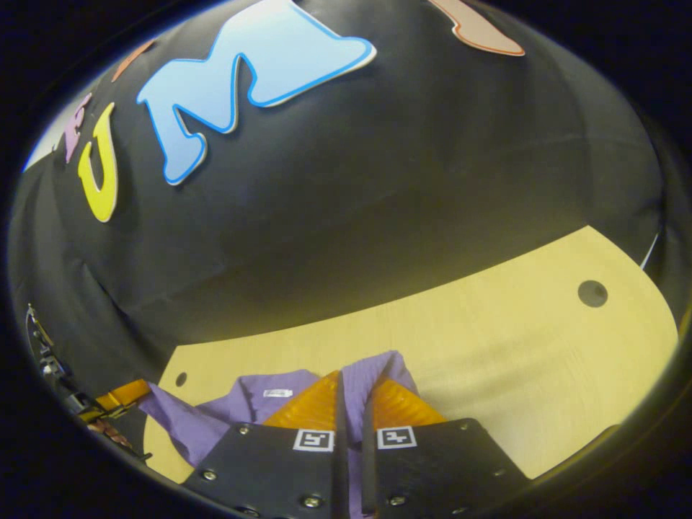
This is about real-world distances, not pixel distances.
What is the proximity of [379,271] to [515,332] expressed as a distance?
8.19 inches

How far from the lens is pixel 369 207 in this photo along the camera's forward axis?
270 millimetres

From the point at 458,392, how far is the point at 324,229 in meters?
0.27

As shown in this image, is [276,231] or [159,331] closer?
[276,231]

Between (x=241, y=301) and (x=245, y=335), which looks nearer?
(x=241, y=301)

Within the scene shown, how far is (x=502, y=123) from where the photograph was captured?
0.613ft

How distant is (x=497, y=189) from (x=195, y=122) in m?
0.41

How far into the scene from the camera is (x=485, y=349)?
0.21 meters

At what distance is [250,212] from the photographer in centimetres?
28.5

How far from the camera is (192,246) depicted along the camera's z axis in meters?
0.33

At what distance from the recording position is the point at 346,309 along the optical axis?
37.9 centimetres

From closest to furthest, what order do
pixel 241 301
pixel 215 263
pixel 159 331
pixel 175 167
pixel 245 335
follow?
pixel 175 167, pixel 215 263, pixel 241 301, pixel 245 335, pixel 159 331

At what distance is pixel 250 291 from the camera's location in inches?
14.66

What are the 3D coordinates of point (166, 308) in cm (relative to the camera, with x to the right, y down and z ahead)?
(-46.4, 13.7, 45.4)

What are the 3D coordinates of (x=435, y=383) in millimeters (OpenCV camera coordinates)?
(98, 156, 209)

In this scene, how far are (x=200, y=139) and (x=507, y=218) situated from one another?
43.8 cm

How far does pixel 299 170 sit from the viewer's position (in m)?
0.25

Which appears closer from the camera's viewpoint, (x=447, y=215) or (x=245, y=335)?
(x=447, y=215)

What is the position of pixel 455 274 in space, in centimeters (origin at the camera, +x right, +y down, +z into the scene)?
(16.4, 2.5, 32.0)

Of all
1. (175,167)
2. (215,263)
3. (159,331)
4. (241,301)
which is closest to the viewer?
(175,167)

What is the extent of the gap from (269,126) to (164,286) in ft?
1.47

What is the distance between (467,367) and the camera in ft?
0.67

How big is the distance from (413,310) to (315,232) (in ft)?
0.61
